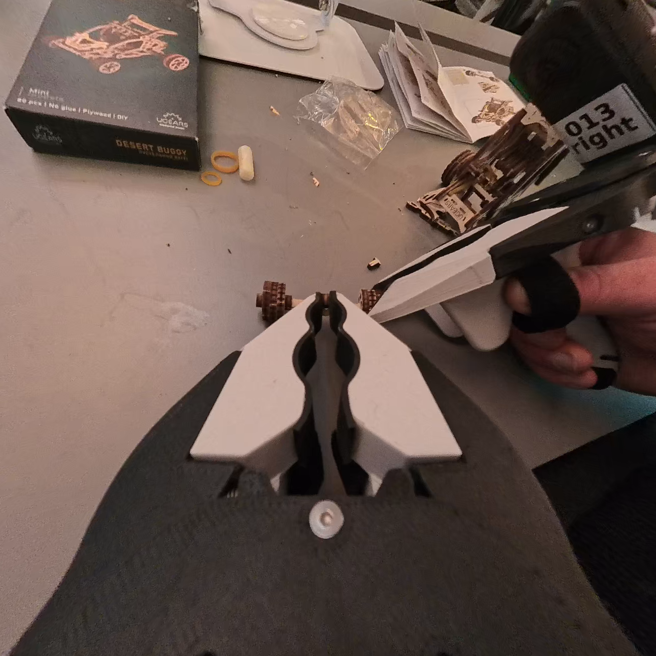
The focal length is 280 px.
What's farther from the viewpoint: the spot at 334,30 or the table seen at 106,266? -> the spot at 334,30
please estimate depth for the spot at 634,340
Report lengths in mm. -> 147 mm
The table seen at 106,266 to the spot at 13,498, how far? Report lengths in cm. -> 10.6 cm
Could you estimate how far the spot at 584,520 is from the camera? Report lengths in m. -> 0.155 m
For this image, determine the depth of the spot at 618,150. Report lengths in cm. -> 14.7 cm
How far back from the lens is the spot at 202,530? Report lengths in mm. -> 48 mm
